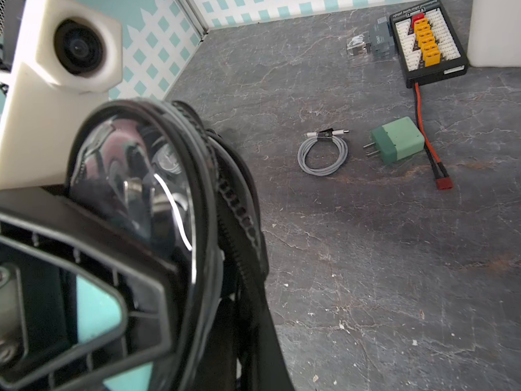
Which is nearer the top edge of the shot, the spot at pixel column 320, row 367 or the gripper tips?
The gripper tips.
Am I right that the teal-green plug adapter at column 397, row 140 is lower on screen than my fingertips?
No.
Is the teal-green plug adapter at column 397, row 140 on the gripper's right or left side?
Right.
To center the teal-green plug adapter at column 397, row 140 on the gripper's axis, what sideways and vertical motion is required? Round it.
Right: 0.19 metres, down: 0.02 metres.
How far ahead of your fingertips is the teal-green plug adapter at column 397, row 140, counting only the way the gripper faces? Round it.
About 0.24 metres.
